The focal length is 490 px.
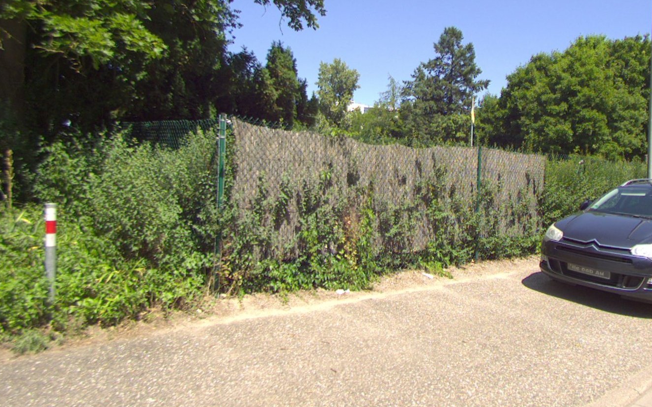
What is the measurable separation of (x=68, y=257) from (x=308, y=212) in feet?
7.79

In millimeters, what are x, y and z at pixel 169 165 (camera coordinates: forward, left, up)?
(5766, 1787, 430)

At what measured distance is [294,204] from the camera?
5.56m

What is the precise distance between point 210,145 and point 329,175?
139 cm

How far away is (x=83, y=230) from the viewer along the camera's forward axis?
17.0ft

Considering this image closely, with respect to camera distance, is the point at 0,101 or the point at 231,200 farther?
the point at 0,101

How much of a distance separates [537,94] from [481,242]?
36.0 meters

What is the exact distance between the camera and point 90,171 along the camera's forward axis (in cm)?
564

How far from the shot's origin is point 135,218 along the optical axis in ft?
15.3

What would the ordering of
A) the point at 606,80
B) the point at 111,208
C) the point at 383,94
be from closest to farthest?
the point at 111,208, the point at 606,80, the point at 383,94

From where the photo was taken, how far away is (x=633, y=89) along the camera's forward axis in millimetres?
37957

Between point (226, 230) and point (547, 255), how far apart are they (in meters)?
4.00

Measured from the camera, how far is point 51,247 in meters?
4.56

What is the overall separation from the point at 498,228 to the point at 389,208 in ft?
7.84

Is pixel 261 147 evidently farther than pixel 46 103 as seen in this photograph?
No

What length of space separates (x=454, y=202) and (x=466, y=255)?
789mm

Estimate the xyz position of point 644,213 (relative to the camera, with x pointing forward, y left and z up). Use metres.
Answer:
(6.09, -4.16, -0.13)

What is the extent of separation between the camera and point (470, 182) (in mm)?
7341

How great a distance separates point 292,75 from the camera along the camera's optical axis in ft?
26.8

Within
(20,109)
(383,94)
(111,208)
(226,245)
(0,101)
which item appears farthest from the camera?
(383,94)

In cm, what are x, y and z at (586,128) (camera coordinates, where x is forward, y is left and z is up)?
(3492, -1949, 541)

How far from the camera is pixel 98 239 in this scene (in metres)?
4.68

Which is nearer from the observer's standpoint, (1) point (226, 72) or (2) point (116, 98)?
(2) point (116, 98)
